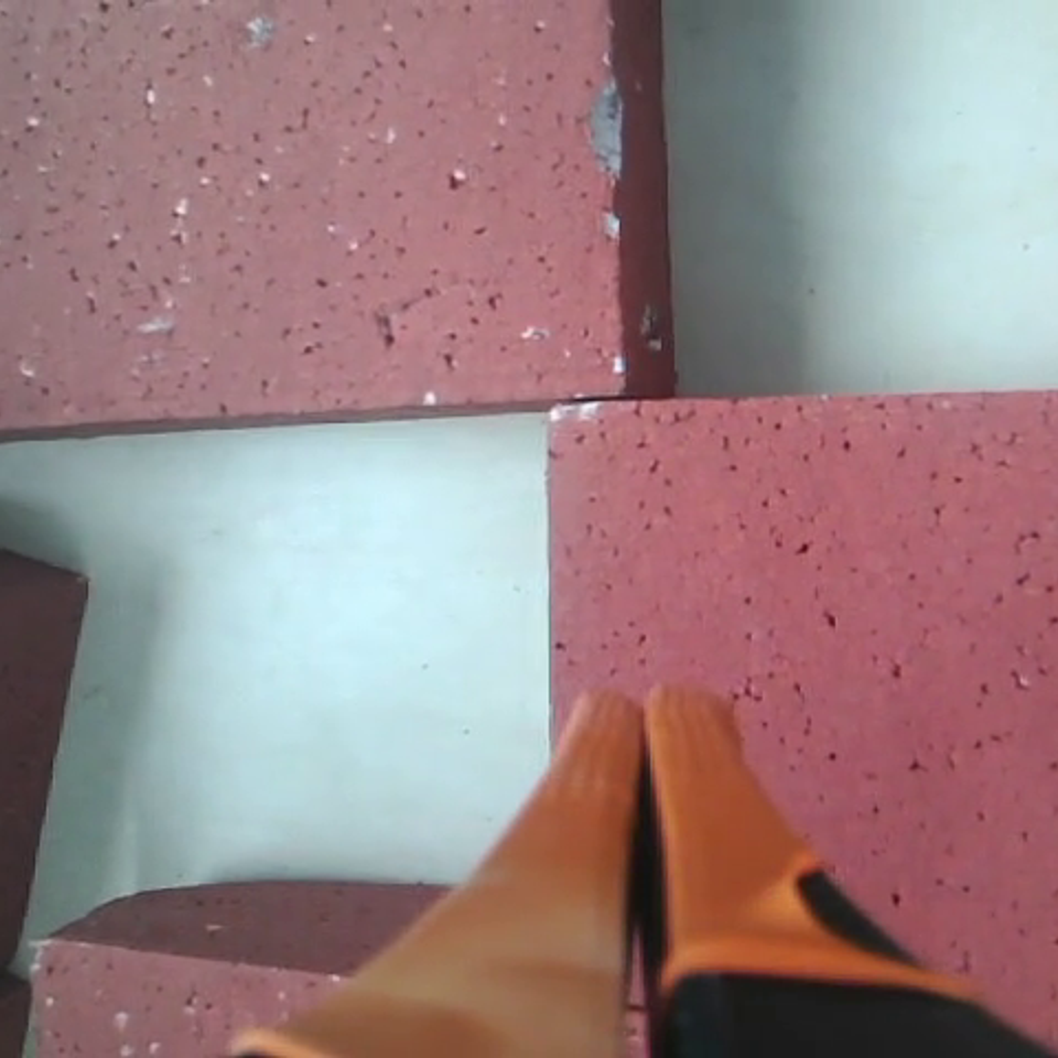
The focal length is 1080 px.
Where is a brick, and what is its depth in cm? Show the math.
Position in the image: (1026, 638)
Edges: (955, 397), (955, 968)
Size in the image = 968 − 397 = 571 px
Actual size ≈ 10.3 cm
Depth = focal length × actual size ÷ size in the image = 1080 × 10.3 ÷ 571 = 19.5 cm
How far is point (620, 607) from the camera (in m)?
0.213
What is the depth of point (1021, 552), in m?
0.194
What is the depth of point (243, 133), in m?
0.231
